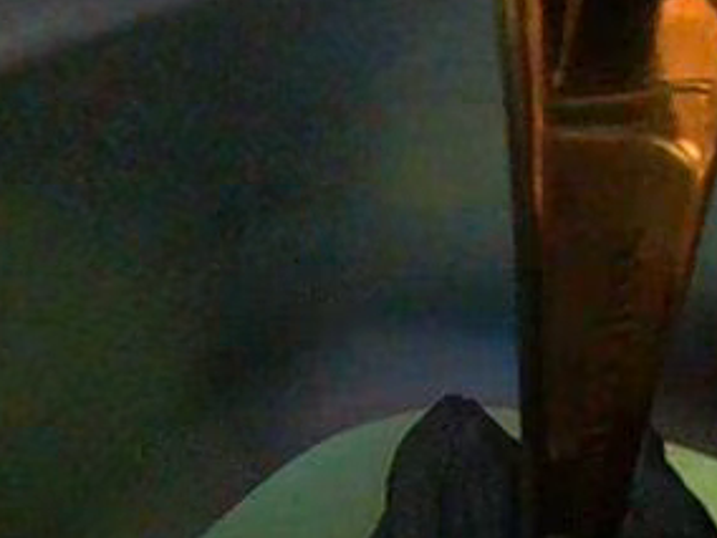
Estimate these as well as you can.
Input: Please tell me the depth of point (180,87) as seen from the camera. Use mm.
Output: 272 millimetres
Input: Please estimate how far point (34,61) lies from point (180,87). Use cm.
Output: 5 centimetres
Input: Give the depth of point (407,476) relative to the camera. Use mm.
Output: 78 millimetres
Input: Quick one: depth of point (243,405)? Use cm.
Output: 33 centimetres
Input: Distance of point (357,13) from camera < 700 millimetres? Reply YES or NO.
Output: YES
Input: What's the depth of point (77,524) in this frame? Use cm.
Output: 27 centimetres
